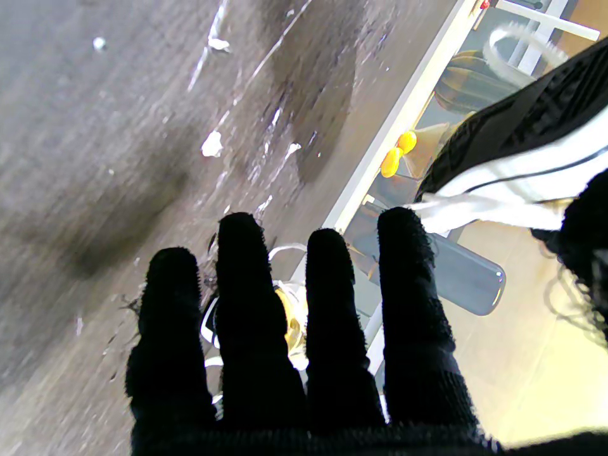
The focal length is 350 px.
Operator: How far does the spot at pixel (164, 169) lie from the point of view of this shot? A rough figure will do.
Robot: 132 mm.
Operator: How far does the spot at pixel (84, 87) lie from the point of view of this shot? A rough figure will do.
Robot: 85 mm.
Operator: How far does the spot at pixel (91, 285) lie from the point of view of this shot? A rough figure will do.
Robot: 128 mm.
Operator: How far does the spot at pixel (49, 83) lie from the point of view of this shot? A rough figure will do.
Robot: 77 mm.
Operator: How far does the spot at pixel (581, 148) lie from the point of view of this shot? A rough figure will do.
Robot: 145 mm.
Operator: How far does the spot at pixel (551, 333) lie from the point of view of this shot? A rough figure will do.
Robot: 524 mm.
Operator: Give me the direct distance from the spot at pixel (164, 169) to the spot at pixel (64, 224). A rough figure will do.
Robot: 41 mm.
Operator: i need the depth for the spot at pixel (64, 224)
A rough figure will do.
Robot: 101 mm.
